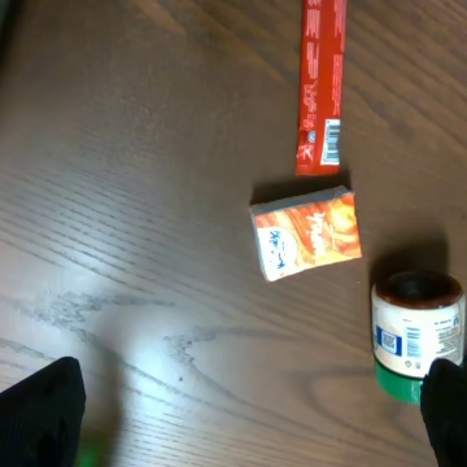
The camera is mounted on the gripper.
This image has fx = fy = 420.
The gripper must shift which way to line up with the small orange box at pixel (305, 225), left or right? Right
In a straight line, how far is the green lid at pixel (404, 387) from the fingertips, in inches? 10.4 in
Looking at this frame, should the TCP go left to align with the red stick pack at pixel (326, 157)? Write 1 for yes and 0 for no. 0
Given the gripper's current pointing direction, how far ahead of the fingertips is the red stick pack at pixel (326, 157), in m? 0.228 m
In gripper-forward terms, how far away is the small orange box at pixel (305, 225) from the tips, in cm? 19.5 cm
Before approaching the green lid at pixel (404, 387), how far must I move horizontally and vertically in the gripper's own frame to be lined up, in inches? Right by 4.6 in, then down by 6.8 in
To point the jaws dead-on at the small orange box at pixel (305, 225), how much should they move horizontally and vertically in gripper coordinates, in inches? Right by 1.5 in, then down by 2.0 in
